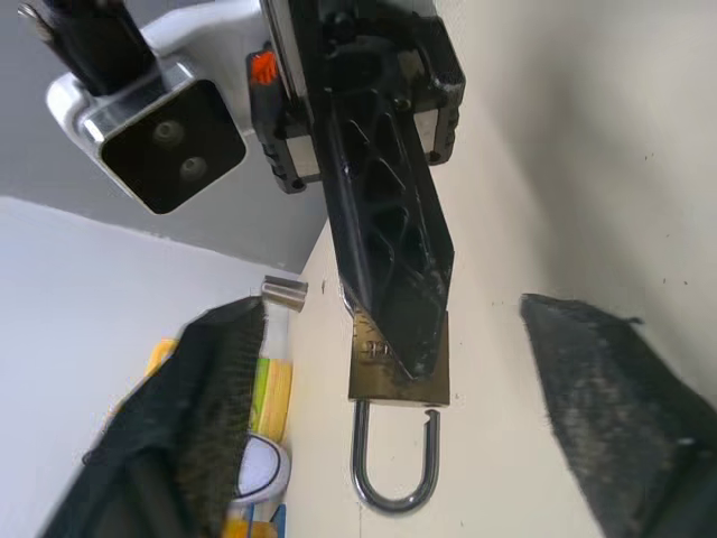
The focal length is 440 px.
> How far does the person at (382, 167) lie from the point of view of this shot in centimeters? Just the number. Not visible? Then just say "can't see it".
can't see it
